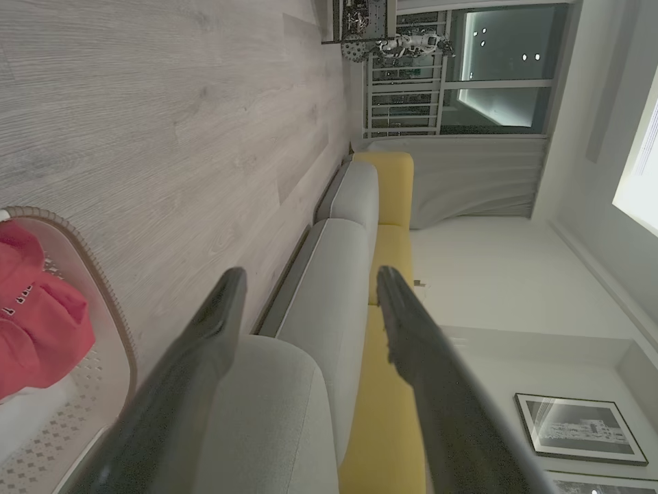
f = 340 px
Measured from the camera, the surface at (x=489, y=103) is 3.7 m away.
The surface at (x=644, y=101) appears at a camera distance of 2.6 m.
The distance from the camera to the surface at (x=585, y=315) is 2.6 m.
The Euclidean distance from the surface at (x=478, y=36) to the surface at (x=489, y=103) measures 0.7 m.
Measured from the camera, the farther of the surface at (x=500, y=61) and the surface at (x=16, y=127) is the surface at (x=500, y=61).
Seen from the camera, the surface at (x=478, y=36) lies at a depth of 3.4 m.
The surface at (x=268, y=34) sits 1.2 m from the camera.
